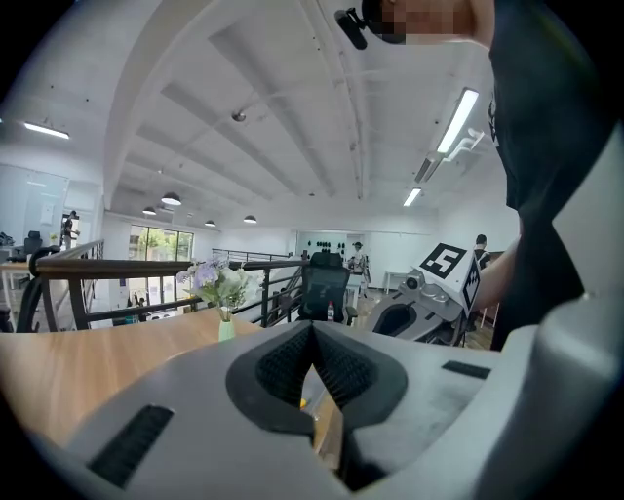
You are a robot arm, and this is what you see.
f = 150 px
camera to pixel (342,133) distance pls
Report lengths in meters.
2.39 meters
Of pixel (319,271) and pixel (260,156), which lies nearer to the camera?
pixel (319,271)
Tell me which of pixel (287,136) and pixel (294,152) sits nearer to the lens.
pixel (287,136)
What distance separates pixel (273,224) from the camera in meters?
5.66 meters
